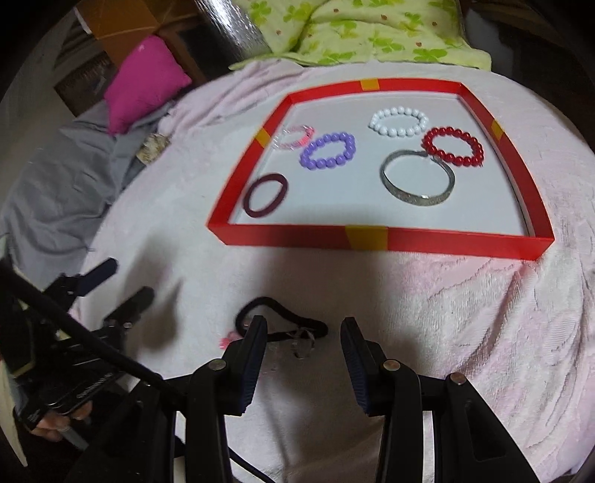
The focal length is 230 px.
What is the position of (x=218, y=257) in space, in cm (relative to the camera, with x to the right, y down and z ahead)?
(-7.8, -0.4, 20.5)

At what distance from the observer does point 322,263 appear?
0.163 meters

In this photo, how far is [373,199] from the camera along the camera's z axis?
0.167 m

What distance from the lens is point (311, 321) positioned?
14.3 centimetres

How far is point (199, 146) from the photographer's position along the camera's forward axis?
37.9 cm

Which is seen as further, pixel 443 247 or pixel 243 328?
pixel 243 328

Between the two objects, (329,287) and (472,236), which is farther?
(329,287)

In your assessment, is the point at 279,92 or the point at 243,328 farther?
the point at 279,92

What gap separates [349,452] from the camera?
0.100m

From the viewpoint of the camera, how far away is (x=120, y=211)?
42.4 centimetres

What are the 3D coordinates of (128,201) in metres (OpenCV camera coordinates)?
(-0.423, -0.149, 0.427)

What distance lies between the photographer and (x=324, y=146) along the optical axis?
8.53 inches

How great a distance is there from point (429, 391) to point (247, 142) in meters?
0.355

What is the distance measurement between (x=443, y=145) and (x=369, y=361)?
208 mm

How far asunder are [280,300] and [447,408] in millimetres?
127

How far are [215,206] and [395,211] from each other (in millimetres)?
147

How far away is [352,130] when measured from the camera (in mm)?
218
